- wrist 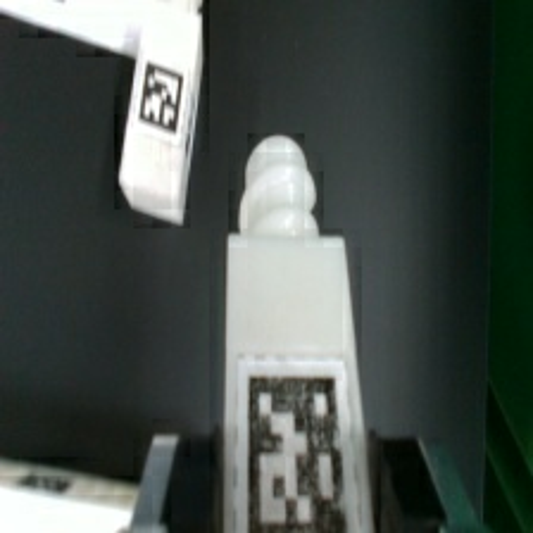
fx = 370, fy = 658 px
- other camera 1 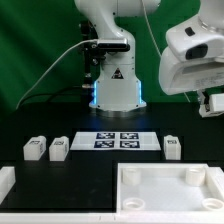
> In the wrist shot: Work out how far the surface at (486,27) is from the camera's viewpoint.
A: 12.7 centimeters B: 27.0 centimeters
B
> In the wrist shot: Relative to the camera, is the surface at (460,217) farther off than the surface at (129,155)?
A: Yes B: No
A
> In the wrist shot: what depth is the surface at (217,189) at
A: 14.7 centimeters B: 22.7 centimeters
B
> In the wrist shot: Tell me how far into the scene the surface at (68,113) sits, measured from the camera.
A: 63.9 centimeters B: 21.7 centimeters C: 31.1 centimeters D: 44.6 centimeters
B
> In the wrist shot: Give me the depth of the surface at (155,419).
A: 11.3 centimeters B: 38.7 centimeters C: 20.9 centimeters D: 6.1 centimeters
C
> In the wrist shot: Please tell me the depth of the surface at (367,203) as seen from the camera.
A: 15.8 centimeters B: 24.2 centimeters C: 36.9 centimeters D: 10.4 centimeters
B
